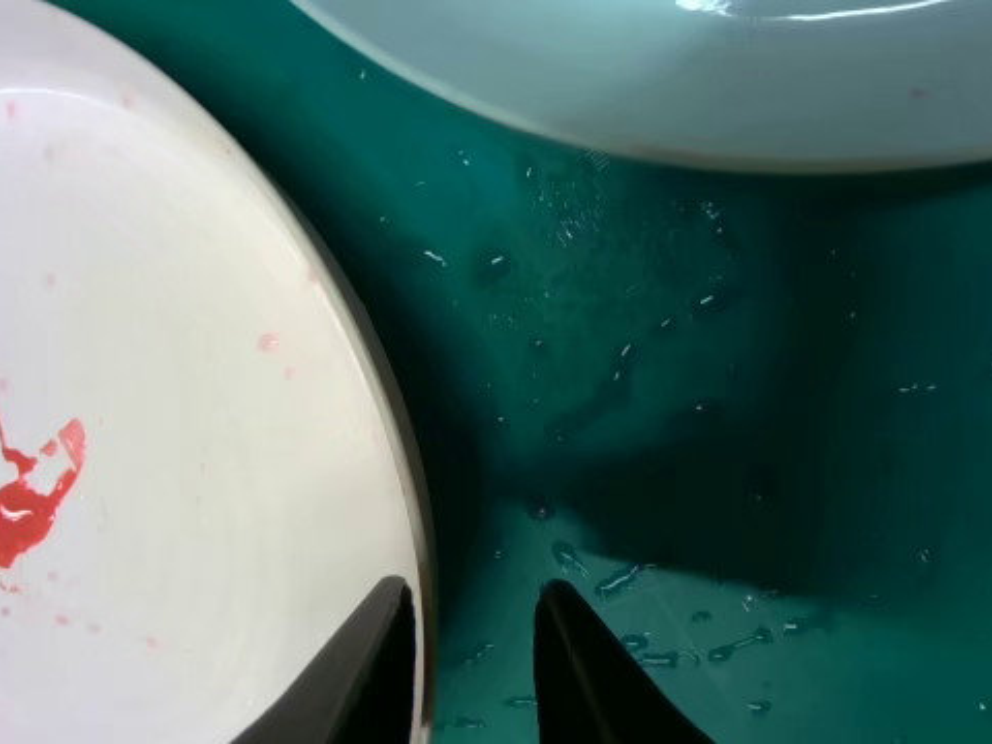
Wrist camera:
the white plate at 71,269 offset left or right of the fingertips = left by 7.6 centimeters
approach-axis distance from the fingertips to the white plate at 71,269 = 5.1 centimeters
